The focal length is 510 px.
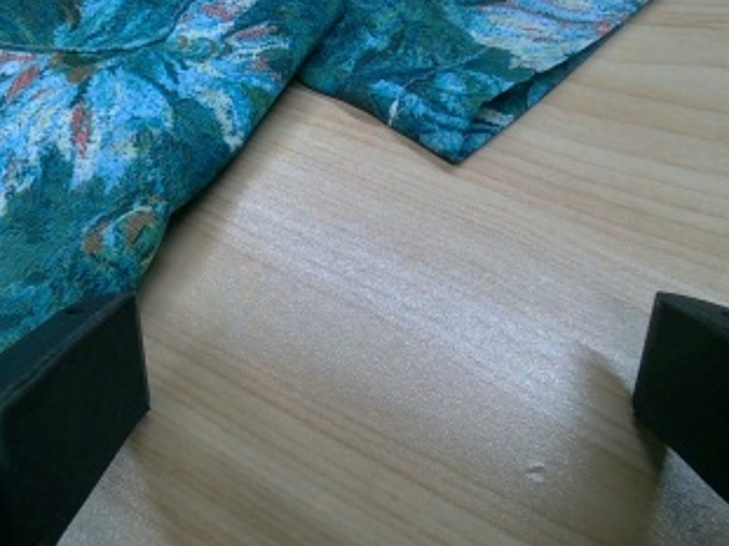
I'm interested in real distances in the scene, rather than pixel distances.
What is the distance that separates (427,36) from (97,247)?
10.3cm

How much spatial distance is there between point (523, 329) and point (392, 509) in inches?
1.70

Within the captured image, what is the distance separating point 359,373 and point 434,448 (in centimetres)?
1.9

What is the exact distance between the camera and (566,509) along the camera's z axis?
8.9 cm

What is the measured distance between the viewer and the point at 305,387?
0.097 m

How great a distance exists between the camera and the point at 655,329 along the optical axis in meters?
0.080

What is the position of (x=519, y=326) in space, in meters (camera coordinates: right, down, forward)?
(0.031, 0.011, 0.104)

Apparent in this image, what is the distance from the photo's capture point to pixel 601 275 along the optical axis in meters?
0.110

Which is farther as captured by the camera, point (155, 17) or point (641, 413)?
point (155, 17)

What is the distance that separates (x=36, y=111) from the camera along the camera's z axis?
119mm

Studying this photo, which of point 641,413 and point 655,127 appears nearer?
point 641,413

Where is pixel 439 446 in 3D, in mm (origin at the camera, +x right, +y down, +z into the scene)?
(13, 31, 93)

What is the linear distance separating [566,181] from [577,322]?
0.036 meters

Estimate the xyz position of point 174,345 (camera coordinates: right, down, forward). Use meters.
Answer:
(-0.038, 0.015, 0.101)

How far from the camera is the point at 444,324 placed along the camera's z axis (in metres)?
0.104

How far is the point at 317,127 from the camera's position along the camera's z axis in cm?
12.8

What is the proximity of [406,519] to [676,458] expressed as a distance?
0.049m

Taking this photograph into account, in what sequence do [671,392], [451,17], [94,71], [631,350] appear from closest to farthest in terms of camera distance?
[671,392] < [631,350] < [94,71] < [451,17]

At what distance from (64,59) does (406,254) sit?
0.104 metres

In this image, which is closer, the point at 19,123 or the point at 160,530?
the point at 160,530

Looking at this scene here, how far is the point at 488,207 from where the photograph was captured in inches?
4.64

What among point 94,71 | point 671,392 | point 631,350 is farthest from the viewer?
point 94,71

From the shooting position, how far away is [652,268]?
0.111m
